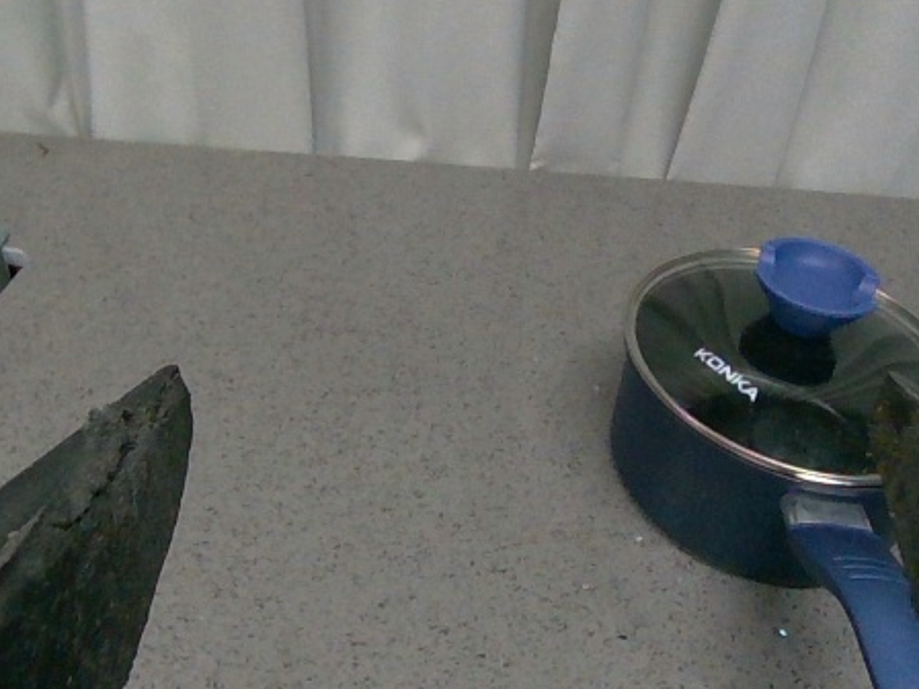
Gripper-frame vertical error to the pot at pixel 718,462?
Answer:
down 20.1cm
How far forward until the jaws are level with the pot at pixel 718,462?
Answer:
19.2cm
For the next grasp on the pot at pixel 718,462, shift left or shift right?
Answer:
right
